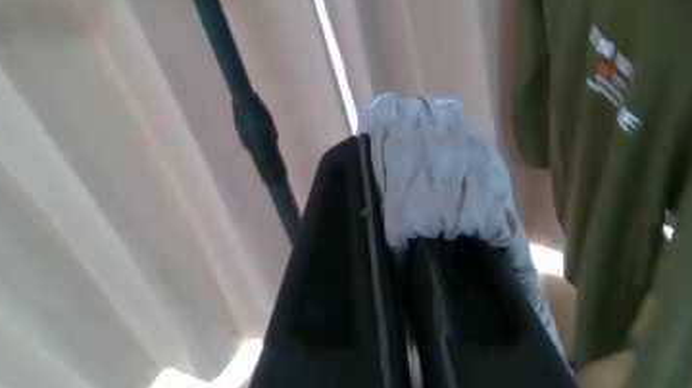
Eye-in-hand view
Measured from the camera, the surface at (604, 95) is 51.4 centimeters away.
When the surface at (93, 321) and the surface at (143, 212) are compared by distance to the camera, the closer is the surface at (143, 212).
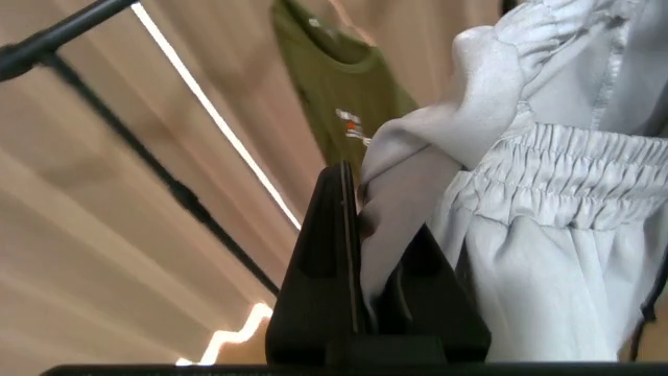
Measured from the camera, the surface at (152, 331) is 104.4 centimeters away.
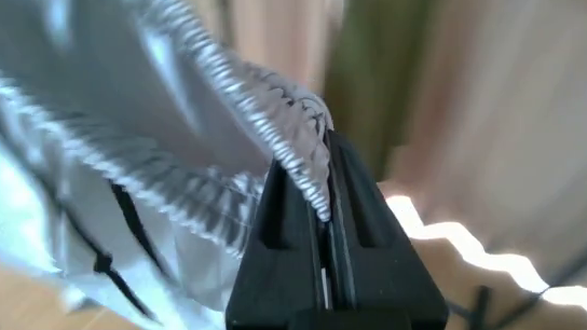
Measured from the camera, the surface at (499, 88) is 70.4 centimeters away.
